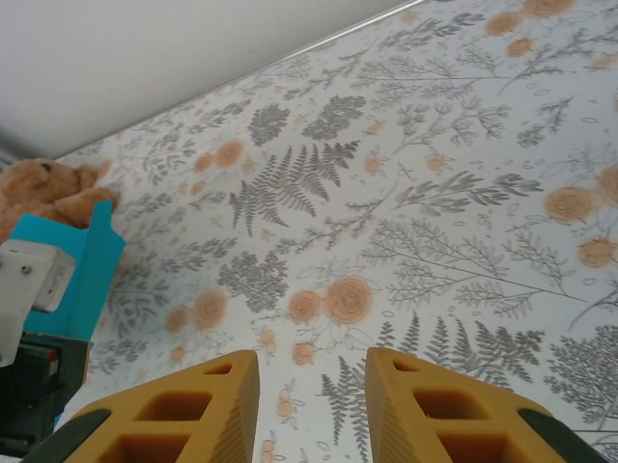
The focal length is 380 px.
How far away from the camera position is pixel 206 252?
1.353 feet

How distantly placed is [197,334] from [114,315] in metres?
0.135

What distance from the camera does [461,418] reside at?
0.238 feet

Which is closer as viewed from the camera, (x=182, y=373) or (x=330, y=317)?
(x=182, y=373)

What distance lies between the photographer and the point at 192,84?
0.614 meters

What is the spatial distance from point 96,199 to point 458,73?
0.471 metres

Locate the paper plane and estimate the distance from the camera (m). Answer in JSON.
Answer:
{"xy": [95, 265], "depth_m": 0.339}

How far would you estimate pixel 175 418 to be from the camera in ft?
0.244

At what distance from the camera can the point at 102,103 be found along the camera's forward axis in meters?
0.663

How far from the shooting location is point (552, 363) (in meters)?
0.233

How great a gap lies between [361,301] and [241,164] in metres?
0.230

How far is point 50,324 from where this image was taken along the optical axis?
0.990 feet

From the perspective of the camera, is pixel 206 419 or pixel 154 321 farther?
pixel 154 321

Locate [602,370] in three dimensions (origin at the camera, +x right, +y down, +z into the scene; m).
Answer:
(0.171, 0.082, 0.221)

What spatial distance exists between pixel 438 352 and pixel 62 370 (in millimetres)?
255

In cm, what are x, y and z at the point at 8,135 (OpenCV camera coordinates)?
(-60.4, -19.1, 75.5)

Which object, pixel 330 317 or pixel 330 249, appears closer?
pixel 330 317

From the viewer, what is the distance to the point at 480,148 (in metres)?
0.317
